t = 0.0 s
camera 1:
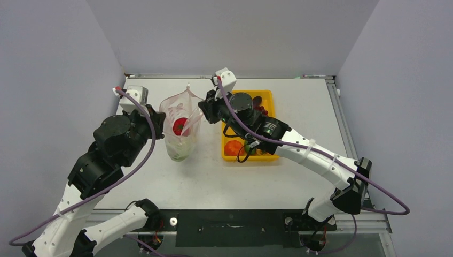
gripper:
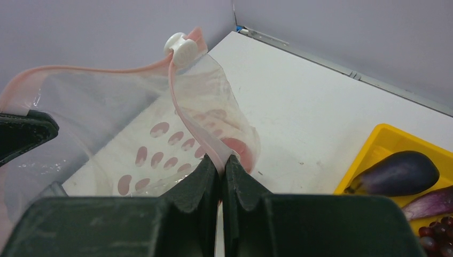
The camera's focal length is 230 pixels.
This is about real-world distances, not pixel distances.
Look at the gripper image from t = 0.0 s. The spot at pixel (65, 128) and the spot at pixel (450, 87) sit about 35.1 in from each other.
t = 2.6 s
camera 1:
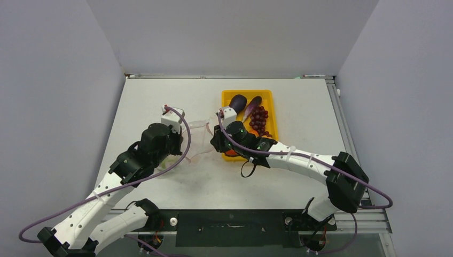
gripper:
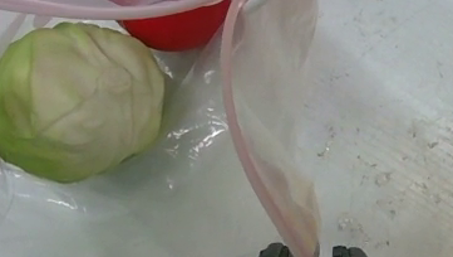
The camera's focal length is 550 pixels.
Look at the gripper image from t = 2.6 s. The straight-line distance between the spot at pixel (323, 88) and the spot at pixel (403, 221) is 3.6 in.
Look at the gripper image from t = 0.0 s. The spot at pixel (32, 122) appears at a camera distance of 5.7 in.
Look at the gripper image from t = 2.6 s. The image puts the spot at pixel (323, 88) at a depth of 12.8 in.
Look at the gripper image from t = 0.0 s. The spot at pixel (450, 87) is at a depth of 19.6 in.
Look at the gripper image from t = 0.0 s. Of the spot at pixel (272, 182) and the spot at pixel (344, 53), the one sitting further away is the spot at pixel (344, 53).
